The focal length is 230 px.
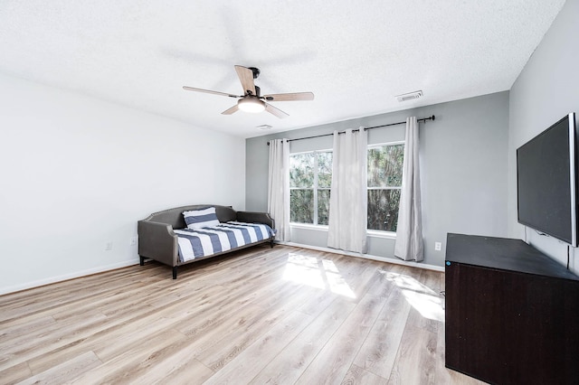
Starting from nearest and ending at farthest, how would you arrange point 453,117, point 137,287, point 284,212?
point 137,287 → point 453,117 → point 284,212

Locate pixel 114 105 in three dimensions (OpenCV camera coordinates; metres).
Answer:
(-2.67, -1.33, 3.55)

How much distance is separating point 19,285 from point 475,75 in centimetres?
583

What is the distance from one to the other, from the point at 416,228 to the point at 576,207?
2.33m

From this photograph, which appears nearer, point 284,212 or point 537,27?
point 537,27

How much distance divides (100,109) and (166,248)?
227 cm

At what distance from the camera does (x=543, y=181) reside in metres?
1.66

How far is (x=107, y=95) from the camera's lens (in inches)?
128

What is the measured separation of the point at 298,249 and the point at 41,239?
379 centimetres

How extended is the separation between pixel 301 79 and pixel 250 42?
0.85m

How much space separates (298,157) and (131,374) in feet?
14.1

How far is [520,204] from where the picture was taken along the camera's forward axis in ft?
7.22

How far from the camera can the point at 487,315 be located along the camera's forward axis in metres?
1.46

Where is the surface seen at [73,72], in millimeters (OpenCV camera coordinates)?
(-2442, -1357, 2643)

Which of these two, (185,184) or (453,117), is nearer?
(453,117)

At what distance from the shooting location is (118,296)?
263 centimetres

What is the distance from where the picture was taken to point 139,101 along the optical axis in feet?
11.4

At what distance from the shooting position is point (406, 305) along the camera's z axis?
2.46 m

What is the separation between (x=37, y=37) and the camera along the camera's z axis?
6.65 feet

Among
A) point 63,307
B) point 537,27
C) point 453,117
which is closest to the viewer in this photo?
point 537,27

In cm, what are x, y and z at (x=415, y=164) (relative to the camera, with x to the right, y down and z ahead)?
(192, -42, 356)

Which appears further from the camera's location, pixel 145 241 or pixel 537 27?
pixel 145 241

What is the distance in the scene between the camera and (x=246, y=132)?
17.3 ft
